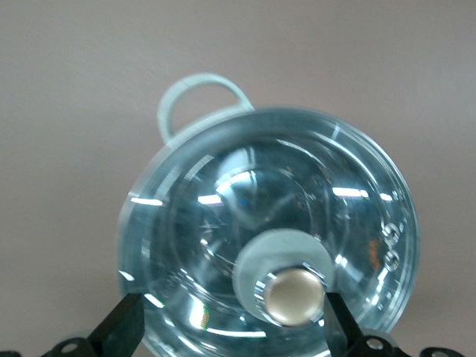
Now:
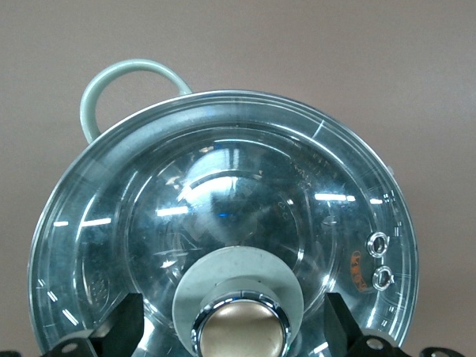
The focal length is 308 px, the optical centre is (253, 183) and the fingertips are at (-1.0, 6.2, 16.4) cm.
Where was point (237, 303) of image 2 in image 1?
[292, 271]
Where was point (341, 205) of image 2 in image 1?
[354, 200]
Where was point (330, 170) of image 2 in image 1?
[347, 169]
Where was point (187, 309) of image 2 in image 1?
[249, 275]
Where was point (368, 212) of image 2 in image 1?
[380, 206]
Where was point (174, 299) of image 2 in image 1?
[239, 267]
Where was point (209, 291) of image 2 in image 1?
[268, 262]
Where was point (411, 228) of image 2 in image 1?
[416, 222]
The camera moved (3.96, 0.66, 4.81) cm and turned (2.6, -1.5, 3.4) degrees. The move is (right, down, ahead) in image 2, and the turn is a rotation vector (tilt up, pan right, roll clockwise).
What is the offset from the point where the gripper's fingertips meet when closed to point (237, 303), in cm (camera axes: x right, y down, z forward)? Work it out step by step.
Match in image 1: (292, 271)
Lens distortion: small
Without the rotation = (292, 271) rotated by (-2.6, 1.5, -3.4) degrees = (306, 284)
Disparity in x = 306 − 237 = 69 px
Pixels from centre = 306 − 253 = 53 px
Depth = (focal length × move right − pixels from centre × move ahead) ÷ disparity = (308 × 3.96 − 53 × 4.81) ÷ 69 = (1219.68 − 254.93) ÷ 69 = 964.75 ÷ 69 = 14.0 cm
Right of the camera = (x − centre x) × depth ÷ focal length = (237 − 253) × 14.0 ÷ 308 = -0.7 cm
Down from the camera = (y − centre y) × depth ÷ focal length = (303 − 183) × 14.0 ÷ 308 = 5.5 cm
From the fingertips = (right, down, depth) − fingertips = (-0.7, 5.5, 14.0) − (-1.0, 6.2, 16.4) = (0.3, -0.7, -2.4) cm
Between the fingers? yes
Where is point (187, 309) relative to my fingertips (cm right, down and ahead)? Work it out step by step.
Match in image 1: (249, 275)
Lens distortion: small
Without the rotation = (249, 275) rotated by (-2.6, 1.5, -3.4) degrees = (263, 290)
Disparity in x = 263 − 187 = 76 px
Pixels from centre = 263 − 253 = 10 px
Depth = (focal length × move right − pixels from centre × move ahead) ÷ disparity = (308 × 3.96 − 10 × 4.81) ÷ 76 = (1219.68 − 48.1) ÷ 76 = 1171.58 ÷ 76 = 15.4 cm
Right of the camera = (x − centre x) × depth ÷ focal length = (187 − 253) × 15.4 ÷ 308 = -3.3 cm
Down from the camera = (y − centre y) × depth ÷ focal length = (309 − 183) × 15.4 ÷ 308 = 6.3 cm
From the fingertips = (right, down, depth) − fingertips = (-3.3, 6.3, 15.4) − (-1.0, 6.2, 16.4) = (-2.3, 0.1, -1.0) cm
Between the fingers? maybe
